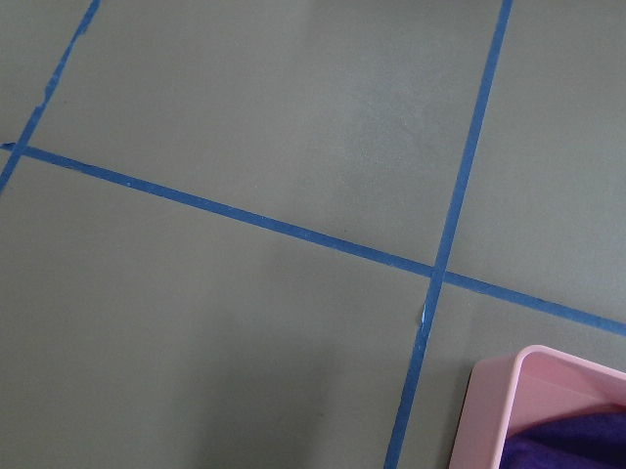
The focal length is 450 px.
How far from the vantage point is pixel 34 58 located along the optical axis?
0.450m

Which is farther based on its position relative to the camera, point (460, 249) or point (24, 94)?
point (24, 94)

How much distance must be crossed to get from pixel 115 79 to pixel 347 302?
31.1cm

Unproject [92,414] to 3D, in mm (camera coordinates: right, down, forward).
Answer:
(-178, 146, 362)

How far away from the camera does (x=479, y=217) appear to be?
40.4 cm

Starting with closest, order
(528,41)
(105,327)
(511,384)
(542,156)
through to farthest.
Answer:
(511,384) → (105,327) → (542,156) → (528,41)

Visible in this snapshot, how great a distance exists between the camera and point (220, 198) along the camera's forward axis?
1.347 ft

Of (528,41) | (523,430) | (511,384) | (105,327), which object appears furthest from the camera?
(528,41)

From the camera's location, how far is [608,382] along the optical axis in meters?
0.296

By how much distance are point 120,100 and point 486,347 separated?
1.324 feet

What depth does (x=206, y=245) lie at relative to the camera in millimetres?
399

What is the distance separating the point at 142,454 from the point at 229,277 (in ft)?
0.503

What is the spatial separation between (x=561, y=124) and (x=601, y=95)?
5.3 cm

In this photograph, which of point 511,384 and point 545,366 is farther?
point 545,366

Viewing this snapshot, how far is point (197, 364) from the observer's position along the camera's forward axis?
37.2cm

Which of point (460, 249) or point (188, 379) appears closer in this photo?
point (188, 379)

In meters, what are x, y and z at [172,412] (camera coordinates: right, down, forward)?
(-0.113, 0.144, 0.362)

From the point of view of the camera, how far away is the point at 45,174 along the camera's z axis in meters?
0.418

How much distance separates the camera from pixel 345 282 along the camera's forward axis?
390 mm

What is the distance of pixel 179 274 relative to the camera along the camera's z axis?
0.393m

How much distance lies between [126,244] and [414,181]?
264 mm

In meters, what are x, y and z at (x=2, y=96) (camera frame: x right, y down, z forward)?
(-0.305, -0.134, 0.440)

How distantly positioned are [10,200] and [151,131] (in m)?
0.141
